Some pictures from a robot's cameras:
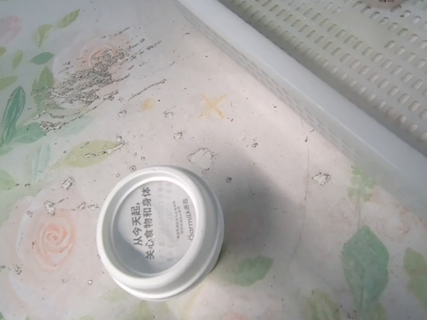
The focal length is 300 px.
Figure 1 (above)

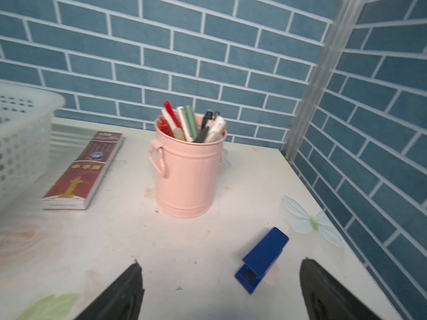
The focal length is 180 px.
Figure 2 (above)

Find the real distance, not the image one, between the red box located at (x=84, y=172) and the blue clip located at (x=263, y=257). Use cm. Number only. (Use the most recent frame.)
28.1
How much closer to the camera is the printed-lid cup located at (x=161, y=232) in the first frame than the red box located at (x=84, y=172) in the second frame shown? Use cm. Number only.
11.0
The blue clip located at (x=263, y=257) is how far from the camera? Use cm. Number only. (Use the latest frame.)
20.9
